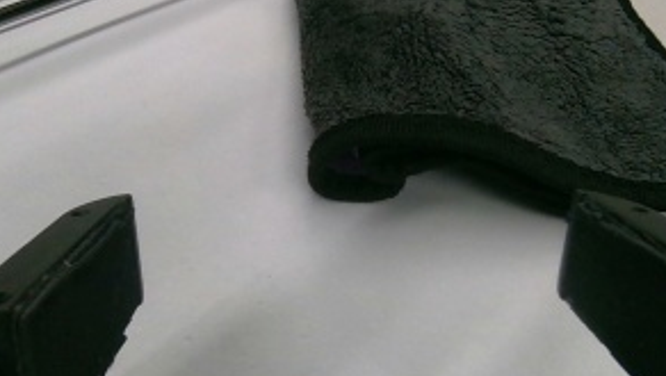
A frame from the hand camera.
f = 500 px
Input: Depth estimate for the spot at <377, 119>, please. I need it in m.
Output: 0.144
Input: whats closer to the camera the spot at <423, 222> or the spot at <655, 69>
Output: spot at <423, 222>
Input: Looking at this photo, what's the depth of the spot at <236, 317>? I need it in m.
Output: 0.130
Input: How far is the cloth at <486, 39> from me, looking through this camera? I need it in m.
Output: 0.181
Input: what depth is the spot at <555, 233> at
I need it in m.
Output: 0.162
